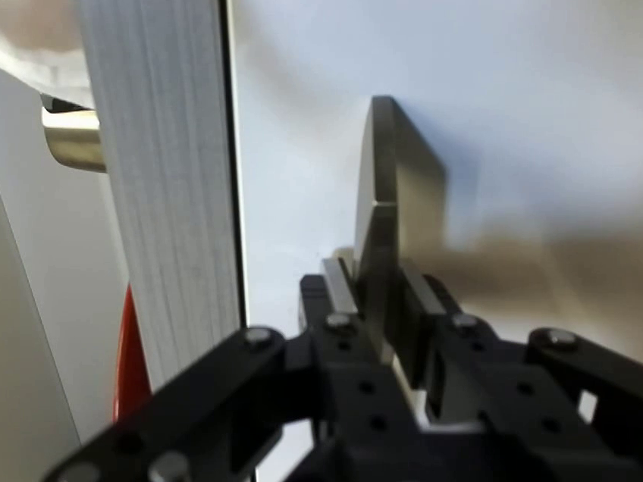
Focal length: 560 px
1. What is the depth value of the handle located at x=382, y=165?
14.1 cm
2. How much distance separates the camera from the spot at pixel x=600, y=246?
17.4 cm
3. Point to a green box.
No green box in view
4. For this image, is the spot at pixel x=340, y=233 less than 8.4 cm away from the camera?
No
